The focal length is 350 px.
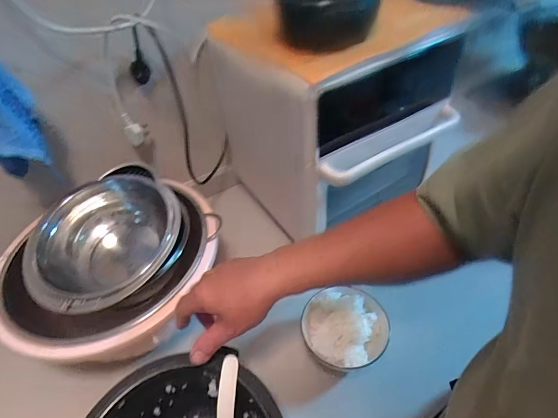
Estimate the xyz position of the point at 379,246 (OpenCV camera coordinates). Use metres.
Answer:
(0.109, 0.041, 0.375)

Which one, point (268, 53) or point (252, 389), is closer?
point (252, 389)

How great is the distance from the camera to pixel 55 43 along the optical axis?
0.487m

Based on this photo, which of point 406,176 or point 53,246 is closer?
point 53,246

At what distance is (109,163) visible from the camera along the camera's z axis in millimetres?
657

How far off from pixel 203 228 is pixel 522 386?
46.3 cm

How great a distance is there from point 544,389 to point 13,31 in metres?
0.672

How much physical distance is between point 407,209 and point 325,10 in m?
0.309

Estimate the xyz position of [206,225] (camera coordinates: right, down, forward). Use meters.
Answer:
(-0.122, 0.027, 0.581)

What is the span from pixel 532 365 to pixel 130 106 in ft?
2.037

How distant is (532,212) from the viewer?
23.9 cm

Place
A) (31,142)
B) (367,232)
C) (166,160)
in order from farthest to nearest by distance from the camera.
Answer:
(166,160)
(31,142)
(367,232)

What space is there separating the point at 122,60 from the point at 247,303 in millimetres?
419

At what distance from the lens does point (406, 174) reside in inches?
26.22

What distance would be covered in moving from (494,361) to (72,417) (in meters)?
0.695

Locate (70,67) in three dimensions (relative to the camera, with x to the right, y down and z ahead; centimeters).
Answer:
(-31.3, -21.3, 52.1)

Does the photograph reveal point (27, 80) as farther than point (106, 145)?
No

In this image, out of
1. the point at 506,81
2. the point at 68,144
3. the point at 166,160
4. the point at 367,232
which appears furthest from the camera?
the point at 166,160

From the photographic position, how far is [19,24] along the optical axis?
0.457 metres

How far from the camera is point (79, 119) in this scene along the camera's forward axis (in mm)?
588

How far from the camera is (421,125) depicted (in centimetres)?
54.5

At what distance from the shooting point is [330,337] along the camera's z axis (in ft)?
1.626

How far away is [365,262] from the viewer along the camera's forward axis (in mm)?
380
